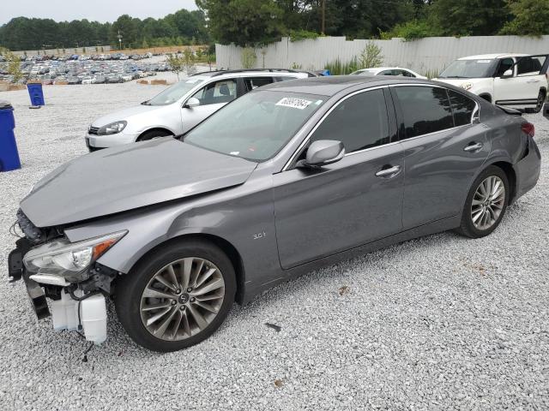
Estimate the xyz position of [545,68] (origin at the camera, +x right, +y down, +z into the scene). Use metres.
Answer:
(7.81, -3.95, 12.44)

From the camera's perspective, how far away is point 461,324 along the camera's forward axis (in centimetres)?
311

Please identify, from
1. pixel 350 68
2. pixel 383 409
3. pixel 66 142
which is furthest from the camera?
pixel 350 68

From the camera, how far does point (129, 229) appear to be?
8.29 ft

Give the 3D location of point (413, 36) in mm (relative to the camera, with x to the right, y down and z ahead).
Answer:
(7483, -9094, 23141)

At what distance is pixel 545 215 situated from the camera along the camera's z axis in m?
5.02

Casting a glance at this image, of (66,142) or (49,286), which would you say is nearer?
(49,286)

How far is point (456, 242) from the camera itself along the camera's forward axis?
14.3 feet

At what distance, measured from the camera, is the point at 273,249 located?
3.04 meters

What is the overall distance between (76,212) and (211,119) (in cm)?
189

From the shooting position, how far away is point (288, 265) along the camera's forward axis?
10.3ft

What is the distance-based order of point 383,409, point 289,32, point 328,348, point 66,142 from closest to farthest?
point 383,409 < point 328,348 < point 66,142 < point 289,32

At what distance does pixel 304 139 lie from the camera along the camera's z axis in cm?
317

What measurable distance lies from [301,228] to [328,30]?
42.7 meters

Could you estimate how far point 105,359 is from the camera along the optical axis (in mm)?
2820

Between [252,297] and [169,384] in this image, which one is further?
[252,297]

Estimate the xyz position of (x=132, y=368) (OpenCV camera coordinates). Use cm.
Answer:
(-90, 104, 273)

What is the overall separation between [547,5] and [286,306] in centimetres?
2045

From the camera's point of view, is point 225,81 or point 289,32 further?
point 289,32

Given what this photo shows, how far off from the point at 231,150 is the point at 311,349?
161cm

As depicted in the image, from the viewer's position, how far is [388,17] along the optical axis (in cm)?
4666

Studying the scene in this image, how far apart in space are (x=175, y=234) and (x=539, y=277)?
3103 mm

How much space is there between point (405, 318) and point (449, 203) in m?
1.33
